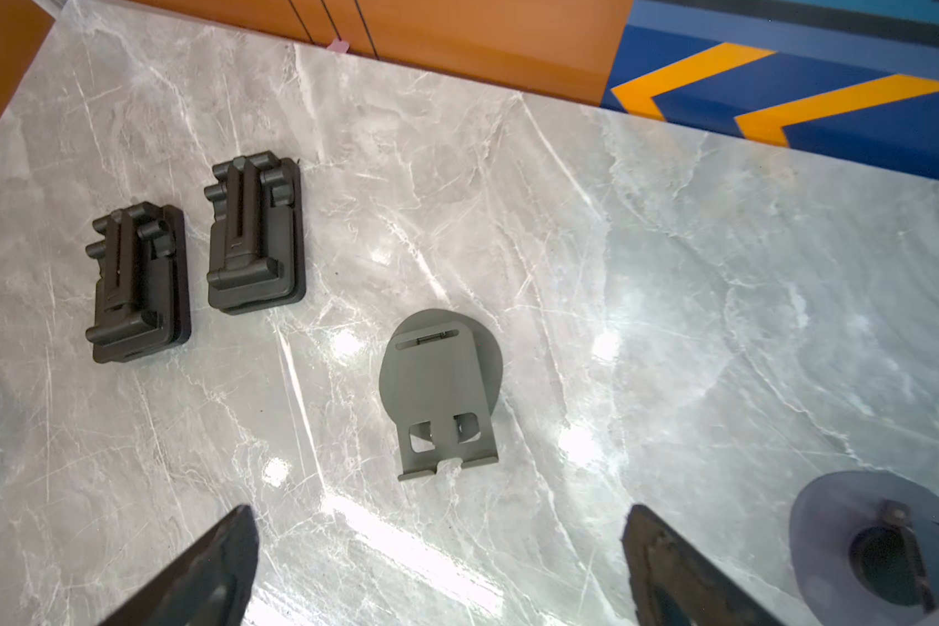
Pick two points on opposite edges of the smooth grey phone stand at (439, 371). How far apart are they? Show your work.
Physical span: about 9.6 cm
Edges: (428, 309), (456, 457)
Apparent span = sqrt((456 - 428)^2 + (457 - 309)^2) = 151 px
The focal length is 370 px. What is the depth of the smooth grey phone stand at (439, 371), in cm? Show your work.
Distance = focal length * physical span / apparent span = 370 * 9.6 / 151 = 23.5 cm
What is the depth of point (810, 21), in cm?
19.5
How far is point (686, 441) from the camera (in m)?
0.23
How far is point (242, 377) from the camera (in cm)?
28.5
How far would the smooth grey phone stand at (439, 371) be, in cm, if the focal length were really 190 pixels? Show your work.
Distance = focal length * physical span / apparent span = 190 * 9.6 / 151 = 12.1 cm
